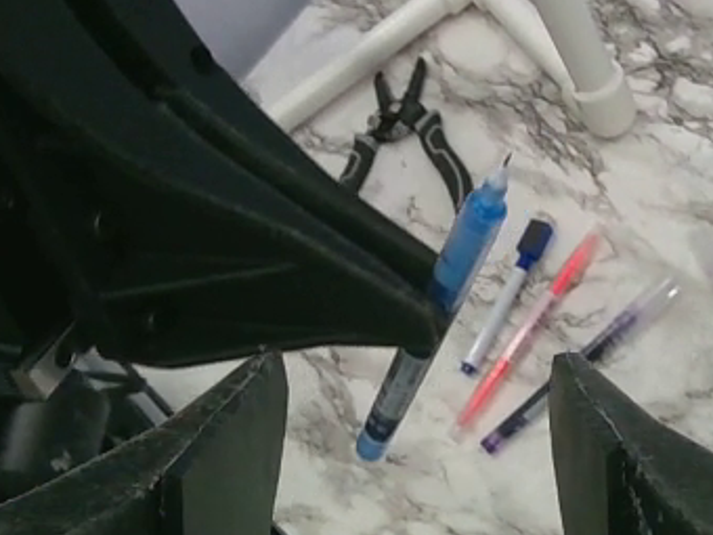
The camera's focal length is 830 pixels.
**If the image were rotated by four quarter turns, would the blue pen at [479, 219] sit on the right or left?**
right

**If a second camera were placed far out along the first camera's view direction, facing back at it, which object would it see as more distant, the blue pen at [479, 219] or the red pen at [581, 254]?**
the blue pen

